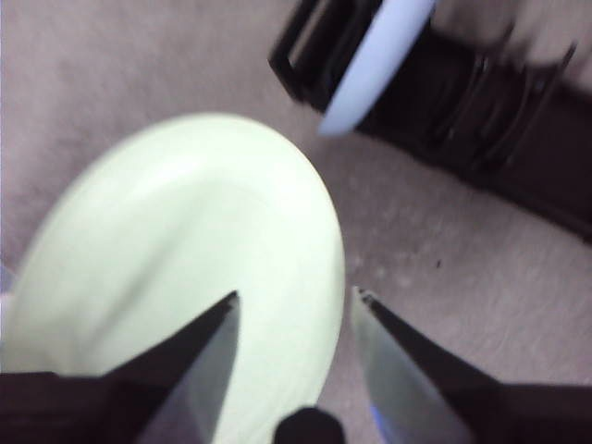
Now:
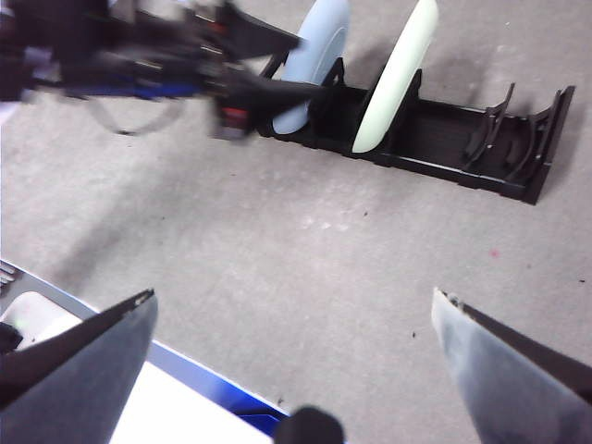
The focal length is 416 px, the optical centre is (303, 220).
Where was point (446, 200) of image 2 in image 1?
[561, 264]
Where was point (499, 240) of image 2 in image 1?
out of view
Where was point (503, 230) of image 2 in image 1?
out of view
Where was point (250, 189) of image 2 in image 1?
hidden
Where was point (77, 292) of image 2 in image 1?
hidden
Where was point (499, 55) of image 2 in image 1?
out of view
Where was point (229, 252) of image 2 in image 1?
hidden
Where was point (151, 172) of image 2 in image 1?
hidden
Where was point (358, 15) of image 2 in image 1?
out of view
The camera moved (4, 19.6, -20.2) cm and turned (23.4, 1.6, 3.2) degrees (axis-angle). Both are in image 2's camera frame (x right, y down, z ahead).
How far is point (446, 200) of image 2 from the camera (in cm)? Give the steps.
In image 1: (561, 264)
Lens distortion: small
With the camera's turn undone = (561, 264) rotated by (-23.4, -1.6, -3.2) degrees = (585, 435)
Parallax in y = 435 - 200 = 235 px
Pixels from centre = 435 - 220 = 215 px
Depth = (focal length * move down - pixels from centre * move ahead) / parallax = (416 * 19.6 - 215 * (-20.2)) / 235 = (8153.6 - (-4343)) / 235 = 12496.6 / 235 = 53.2 cm
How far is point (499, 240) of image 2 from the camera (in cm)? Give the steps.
In image 1: out of view, so can't triangulate
Depth by eye ≈ 48.9 cm
